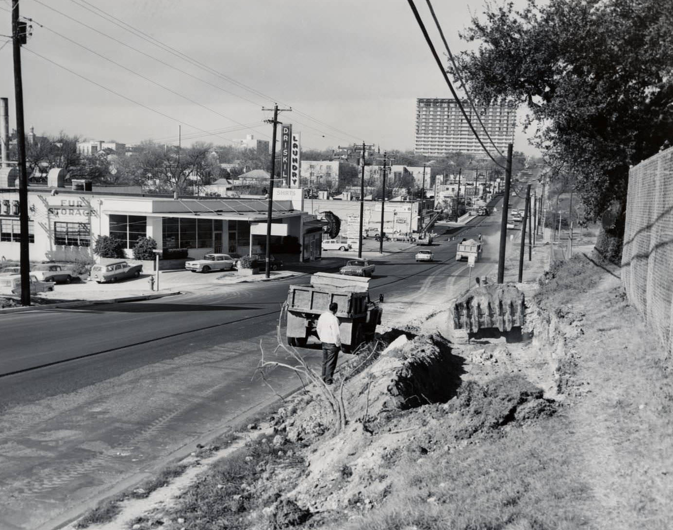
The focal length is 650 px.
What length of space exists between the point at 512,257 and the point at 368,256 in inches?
541

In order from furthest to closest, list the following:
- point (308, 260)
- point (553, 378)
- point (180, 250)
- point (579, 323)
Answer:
point (308, 260) > point (180, 250) > point (579, 323) > point (553, 378)

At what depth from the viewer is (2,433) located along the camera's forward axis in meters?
10.0

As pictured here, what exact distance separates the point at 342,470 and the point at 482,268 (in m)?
46.0

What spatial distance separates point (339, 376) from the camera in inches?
576

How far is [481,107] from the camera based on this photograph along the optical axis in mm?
29238

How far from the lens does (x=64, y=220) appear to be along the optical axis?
46132 millimetres

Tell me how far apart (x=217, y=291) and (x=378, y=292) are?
8864mm

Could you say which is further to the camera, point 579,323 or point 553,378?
point 579,323

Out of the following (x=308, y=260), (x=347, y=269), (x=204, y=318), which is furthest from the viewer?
(x=308, y=260)

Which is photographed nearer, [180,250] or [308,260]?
[180,250]

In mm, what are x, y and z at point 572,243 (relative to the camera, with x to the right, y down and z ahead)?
(23469, -2141, 65083)

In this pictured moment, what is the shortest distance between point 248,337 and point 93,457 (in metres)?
10.4

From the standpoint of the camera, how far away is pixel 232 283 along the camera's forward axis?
40.6m

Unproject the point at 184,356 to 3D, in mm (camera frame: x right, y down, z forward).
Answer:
(-3763, 2271, 16160)

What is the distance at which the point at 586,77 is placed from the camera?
83.8ft

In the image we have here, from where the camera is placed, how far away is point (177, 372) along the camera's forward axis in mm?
14558

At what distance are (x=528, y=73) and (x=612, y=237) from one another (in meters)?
7.39

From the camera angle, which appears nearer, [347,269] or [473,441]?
[473,441]

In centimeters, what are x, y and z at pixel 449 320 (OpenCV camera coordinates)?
(358, 176, 2071)

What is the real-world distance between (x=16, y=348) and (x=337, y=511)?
12425 millimetres

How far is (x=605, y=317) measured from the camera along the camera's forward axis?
15.1m

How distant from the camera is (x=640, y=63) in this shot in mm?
24367
